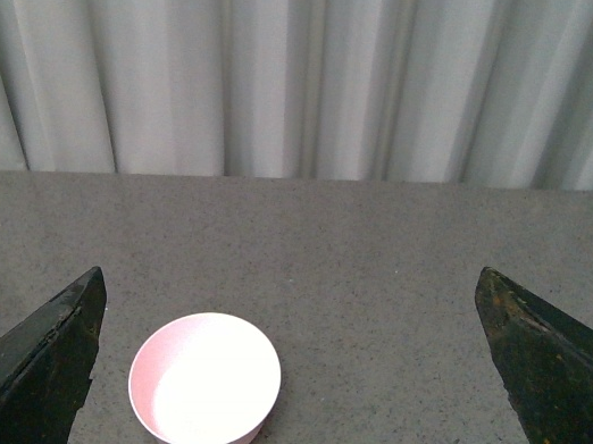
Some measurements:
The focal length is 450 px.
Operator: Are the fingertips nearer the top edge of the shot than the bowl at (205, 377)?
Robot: yes
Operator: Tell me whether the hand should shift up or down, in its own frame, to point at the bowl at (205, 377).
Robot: down
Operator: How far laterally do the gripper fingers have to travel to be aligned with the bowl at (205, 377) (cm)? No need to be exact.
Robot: 4 centimeters left
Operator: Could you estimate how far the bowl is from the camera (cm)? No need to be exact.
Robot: 41 centimeters
